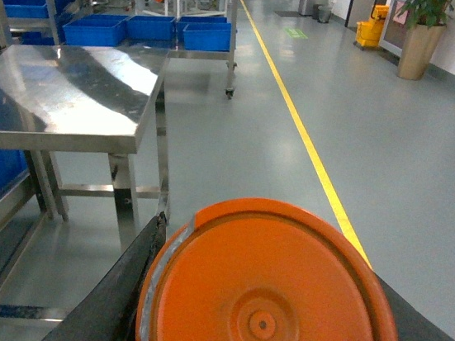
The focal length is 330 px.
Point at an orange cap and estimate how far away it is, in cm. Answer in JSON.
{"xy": [265, 283], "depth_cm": 6.3}
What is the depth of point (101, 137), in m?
0.600
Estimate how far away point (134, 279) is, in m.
0.064
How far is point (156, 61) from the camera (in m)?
1.000
